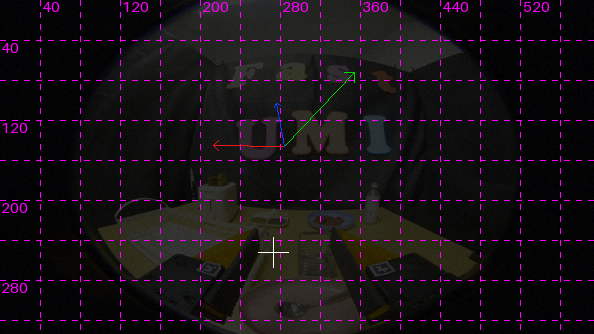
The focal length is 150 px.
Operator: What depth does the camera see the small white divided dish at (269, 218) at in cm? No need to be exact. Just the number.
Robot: 62
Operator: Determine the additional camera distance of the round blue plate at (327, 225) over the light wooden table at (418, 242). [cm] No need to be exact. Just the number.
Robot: 22
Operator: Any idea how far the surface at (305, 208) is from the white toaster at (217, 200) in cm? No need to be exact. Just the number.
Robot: 57
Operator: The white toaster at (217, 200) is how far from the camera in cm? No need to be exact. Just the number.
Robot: 50
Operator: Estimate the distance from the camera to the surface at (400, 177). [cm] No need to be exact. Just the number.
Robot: 88
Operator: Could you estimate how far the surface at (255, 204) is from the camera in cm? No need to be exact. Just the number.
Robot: 94
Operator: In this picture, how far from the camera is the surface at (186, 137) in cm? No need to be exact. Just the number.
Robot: 82
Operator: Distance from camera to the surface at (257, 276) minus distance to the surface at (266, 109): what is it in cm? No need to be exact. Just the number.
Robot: -62
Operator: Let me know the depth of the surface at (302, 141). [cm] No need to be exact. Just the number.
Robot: 90
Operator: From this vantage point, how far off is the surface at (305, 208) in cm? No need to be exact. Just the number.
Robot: 94
